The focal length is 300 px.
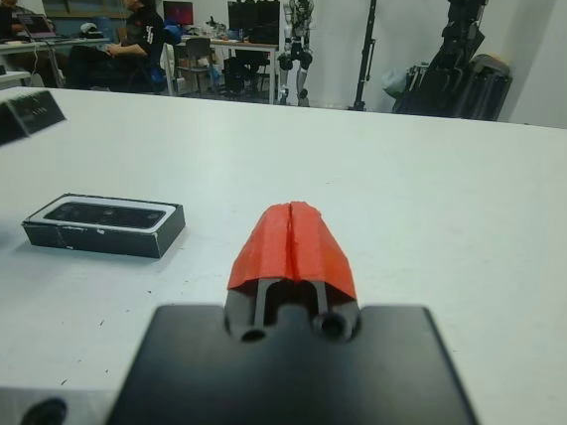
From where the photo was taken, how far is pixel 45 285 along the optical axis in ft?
0.632

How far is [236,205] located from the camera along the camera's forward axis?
0.292 m

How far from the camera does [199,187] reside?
0.322 m

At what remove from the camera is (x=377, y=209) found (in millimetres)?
298

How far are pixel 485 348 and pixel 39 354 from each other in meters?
0.247

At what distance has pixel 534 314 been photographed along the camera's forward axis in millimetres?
187

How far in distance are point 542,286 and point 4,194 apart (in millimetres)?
483

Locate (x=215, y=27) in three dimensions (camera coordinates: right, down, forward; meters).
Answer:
(-0.696, -1.903, 3.228)

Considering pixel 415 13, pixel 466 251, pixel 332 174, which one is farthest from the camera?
pixel 415 13

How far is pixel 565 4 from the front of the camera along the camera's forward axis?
51.95 inches

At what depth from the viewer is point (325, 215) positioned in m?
0.282

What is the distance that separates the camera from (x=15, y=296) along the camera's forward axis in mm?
184

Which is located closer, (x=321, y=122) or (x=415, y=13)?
(x=321, y=122)

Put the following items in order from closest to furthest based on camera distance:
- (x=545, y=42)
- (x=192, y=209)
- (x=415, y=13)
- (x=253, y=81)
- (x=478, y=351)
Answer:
(x=478, y=351) < (x=192, y=209) < (x=545, y=42) < (x=415, y=13) < (x=253, y=81)

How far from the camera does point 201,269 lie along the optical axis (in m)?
0.212

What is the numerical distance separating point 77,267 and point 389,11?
2.987 m

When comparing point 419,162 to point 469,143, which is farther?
point 469,143

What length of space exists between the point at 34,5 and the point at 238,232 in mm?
4046

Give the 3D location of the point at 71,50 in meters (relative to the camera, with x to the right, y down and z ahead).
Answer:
(-1.518, -1.162, 2.219)

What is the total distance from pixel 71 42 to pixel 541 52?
3.146m

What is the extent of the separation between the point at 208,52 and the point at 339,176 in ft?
10.072

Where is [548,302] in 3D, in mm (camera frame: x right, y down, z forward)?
(185, 62, 197)

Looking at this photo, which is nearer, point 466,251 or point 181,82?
point 466,251
